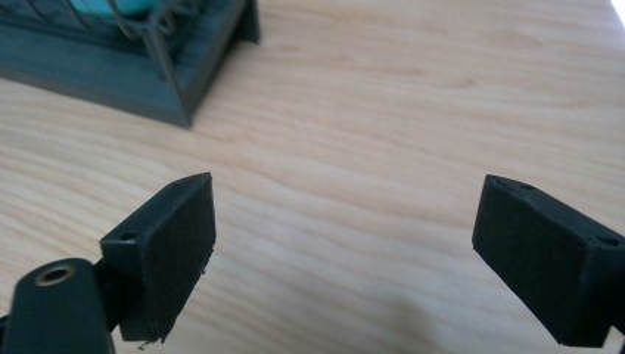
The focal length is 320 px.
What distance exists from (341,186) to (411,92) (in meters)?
0.085

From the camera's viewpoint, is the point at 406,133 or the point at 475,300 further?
the point at 406,133

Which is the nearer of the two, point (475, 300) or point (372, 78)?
point (475, 300)

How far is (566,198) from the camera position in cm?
14.8

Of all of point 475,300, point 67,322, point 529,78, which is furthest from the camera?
point 529,78

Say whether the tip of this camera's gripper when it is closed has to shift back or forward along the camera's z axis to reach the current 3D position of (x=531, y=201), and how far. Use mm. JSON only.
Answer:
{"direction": "back", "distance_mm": 41}

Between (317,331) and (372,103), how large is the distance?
12.7cm

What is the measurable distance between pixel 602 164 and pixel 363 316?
146 mm

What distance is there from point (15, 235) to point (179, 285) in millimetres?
118

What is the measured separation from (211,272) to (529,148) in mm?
168

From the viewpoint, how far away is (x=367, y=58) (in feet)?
0.710

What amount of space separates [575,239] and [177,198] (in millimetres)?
82

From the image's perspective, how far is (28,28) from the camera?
0.195 meters

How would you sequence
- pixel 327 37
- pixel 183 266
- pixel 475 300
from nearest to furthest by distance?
1. pixel 183 266
2. pixel 475 300
3. pixel 327 37

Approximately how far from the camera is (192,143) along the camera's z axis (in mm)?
169

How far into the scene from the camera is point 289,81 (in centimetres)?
20.1

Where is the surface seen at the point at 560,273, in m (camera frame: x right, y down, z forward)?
(0.050, 0.019, 0.064)

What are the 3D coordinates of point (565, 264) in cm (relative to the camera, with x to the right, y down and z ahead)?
(5.0, 1.7, 6.3)

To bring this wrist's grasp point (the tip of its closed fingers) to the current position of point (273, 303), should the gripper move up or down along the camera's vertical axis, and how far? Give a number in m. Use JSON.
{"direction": "down", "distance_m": 0.041}

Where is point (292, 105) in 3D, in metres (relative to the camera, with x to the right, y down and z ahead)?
(-0.011, -0.042, 0.187)

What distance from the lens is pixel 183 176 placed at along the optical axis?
0.156m

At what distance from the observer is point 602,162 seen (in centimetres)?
16.1

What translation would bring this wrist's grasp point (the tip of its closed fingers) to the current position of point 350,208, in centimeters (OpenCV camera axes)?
(0.8, 0.8, 3.2)

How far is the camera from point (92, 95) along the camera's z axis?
0.182 m

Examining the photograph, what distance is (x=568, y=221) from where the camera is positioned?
6.4 cm

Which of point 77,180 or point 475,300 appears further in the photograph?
point 77,180

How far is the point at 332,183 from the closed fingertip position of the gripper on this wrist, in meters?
0.041
